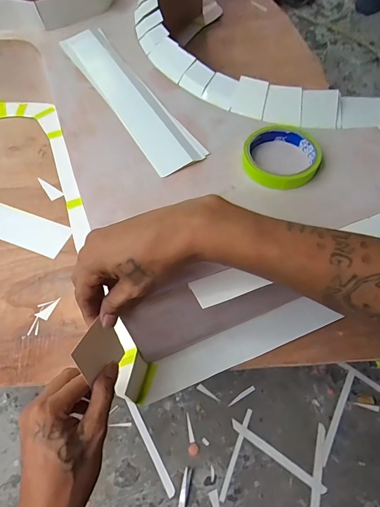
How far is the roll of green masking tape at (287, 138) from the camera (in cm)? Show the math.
Edges: (242, 157), (322, 157)
True span ≈ 9.8 cm
Apparent span = 322 − 242 = 80 px
Focal length ≈ 320 px
Distance = focal length × true span ÷ apparent span = 320 × 9.8 ÷ 80 = 39.2 cm
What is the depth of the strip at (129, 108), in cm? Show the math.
Edges: (71, 37), (186, 166)
True span ≈ 25.5 cm
Apparent span = √((186 − 71)² + (166 − 37)²) = 173 px
Distance = focal length × true span ÷ apparent span = 320 × 25.5 ÷ 173 = 47.2 cm
